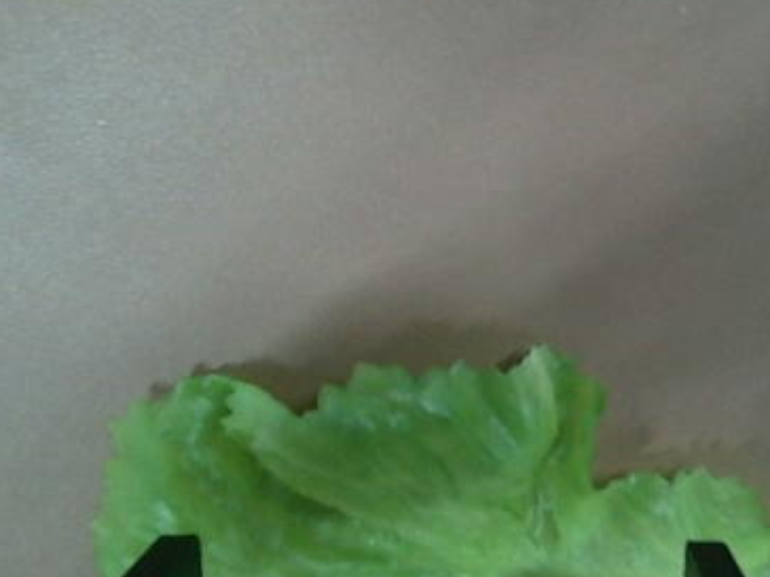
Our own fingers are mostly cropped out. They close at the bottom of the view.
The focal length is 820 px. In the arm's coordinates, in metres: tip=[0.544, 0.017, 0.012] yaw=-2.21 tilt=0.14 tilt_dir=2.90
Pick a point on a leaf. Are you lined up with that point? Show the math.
Leaf: pixel (457, 575)
Where the gripper would land: (450, 545)
Error right in the image ~ 0.001 m
Error up in the image ~ -0.012 m
Image right, in the arm's axes = (cos(yaw), sin(yaw)) = (cos(-2.21), sin(-2.21)) = (-0.597, -0.803)
Image up, in the arm's axes = (-sin(yaw), cos(yaw)) = (0.803, -0.597)
Move = error right * image right + error up * image up = 0.001 * (-0.597, -0.803) + (-0.012) * (0.803, -0.597) = (-0.010, 0.006) m
Goal = tip + move = (0.544, 0.017) + (-0.010, 0.006) = (0.534, 0.023) m
Length of the move = sqrt((-0.010)**2 + 0.006**2) = 0.012 m
Lined up (within 0.02 m)? 0.012 < 0.02, so yes
